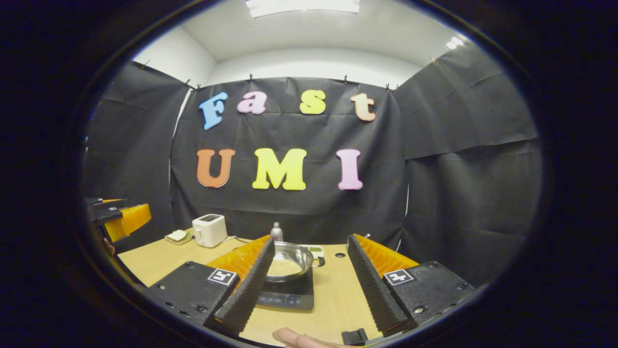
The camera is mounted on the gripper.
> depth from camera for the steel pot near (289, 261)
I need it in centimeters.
about 55.6 centimeters
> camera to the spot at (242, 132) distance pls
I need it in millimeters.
about 1028 millimeters
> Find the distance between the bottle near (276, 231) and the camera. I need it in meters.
about 0.730 meters
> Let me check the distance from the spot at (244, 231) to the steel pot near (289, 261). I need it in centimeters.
about 57.6 centimeters
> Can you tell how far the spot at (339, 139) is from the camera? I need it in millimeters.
about 1079 millimeters
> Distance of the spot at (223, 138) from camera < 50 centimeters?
no
